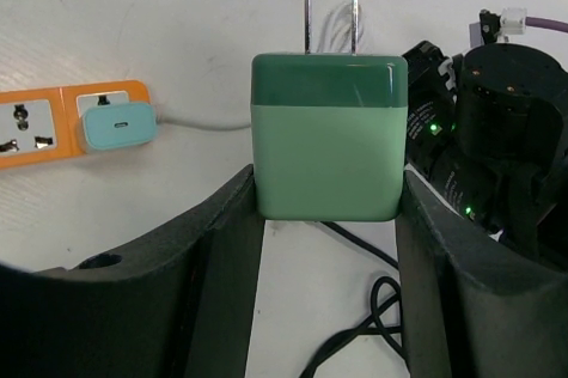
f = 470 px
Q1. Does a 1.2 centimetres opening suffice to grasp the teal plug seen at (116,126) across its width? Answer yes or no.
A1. No

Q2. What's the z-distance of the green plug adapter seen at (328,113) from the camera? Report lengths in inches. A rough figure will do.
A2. Around 5 inches

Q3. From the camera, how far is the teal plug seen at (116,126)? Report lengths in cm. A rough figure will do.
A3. Around 30 centimetres

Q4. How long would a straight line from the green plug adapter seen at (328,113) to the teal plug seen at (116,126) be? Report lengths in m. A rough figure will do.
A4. Around 0.23 metres

